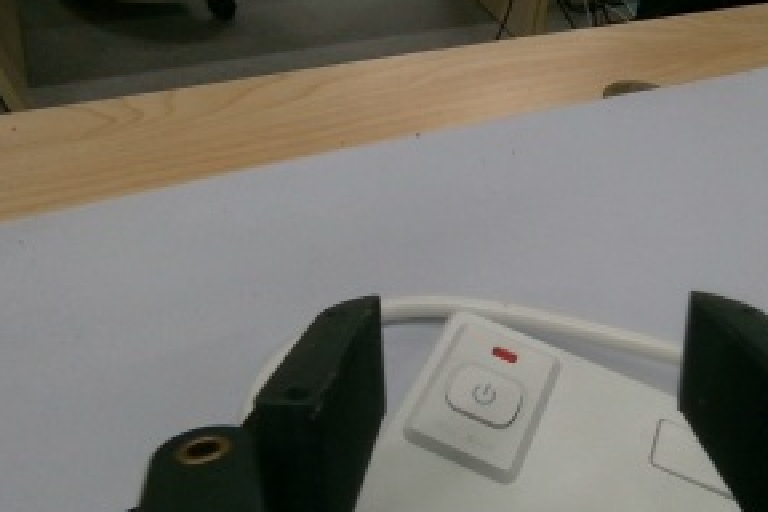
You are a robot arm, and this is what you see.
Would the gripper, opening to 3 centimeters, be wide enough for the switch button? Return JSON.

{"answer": true}

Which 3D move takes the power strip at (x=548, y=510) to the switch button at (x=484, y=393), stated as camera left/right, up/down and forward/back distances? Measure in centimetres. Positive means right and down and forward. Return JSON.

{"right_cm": -1.4, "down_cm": -2.4, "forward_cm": 1.4}

